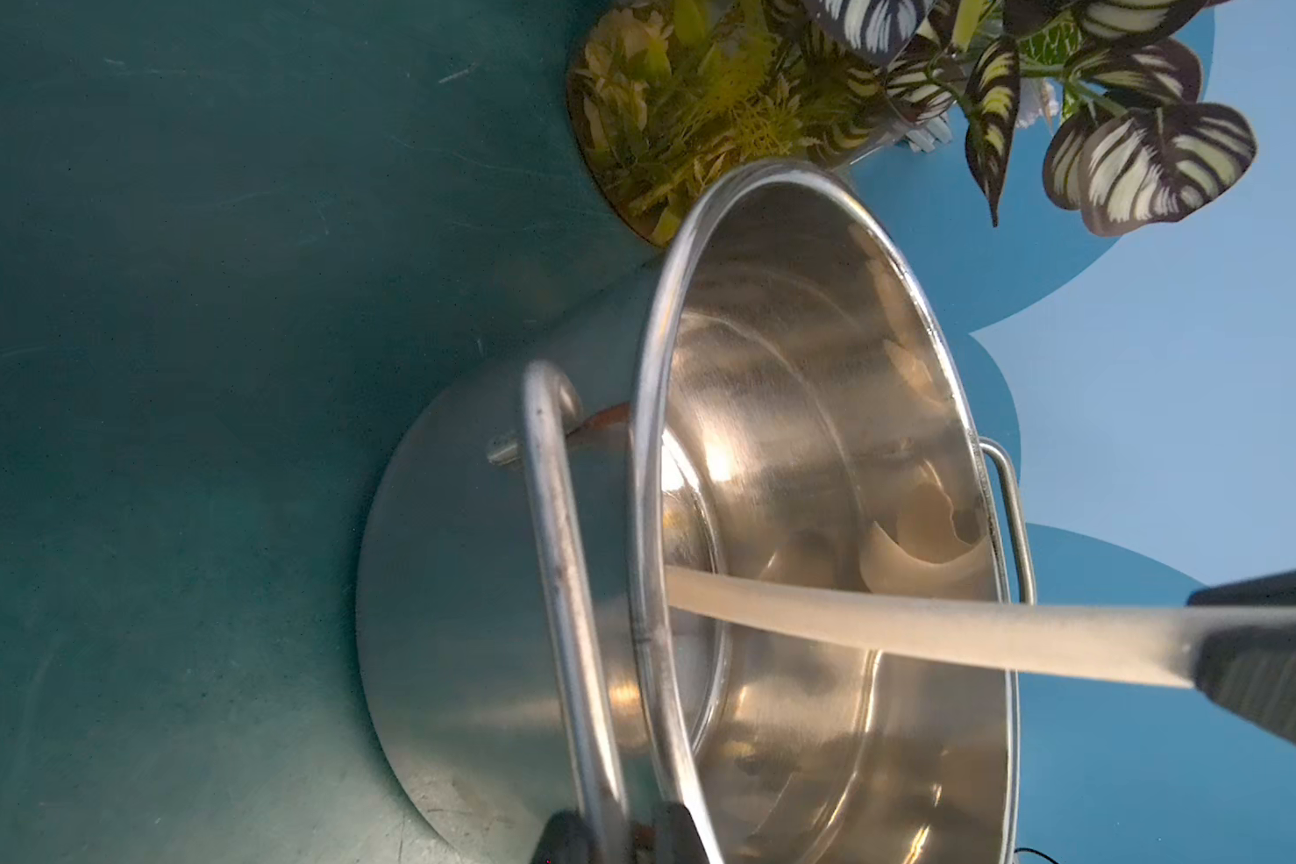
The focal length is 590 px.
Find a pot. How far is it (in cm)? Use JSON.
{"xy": [749, 402], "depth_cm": 30.7}
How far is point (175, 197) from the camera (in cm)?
20.8
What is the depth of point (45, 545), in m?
0.172
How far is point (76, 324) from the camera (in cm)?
18.5
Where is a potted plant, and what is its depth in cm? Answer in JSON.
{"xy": [795, 36], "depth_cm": 28.7}
